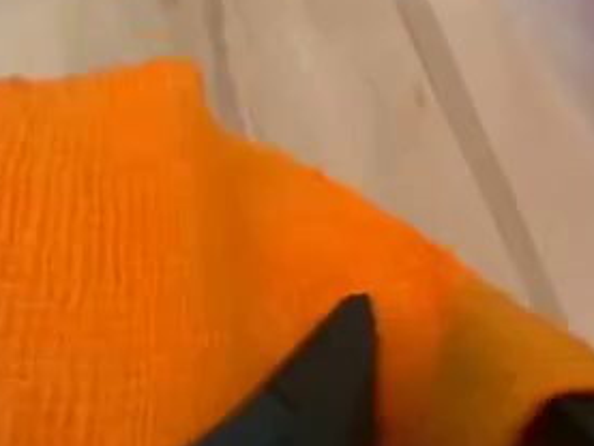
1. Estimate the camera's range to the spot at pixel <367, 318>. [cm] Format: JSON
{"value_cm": 9.3}
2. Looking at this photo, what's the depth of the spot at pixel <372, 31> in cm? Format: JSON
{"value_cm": 34.5}
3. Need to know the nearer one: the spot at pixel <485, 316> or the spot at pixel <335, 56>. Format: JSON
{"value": "spot at pixel <485, 316>"}
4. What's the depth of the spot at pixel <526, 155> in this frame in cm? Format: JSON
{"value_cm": 27.8}
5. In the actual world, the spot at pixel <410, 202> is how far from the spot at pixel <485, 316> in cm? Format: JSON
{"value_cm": 19.9}
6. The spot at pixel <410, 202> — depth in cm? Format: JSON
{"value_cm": 29.3}
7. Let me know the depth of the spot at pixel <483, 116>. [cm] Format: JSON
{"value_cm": 29.5}
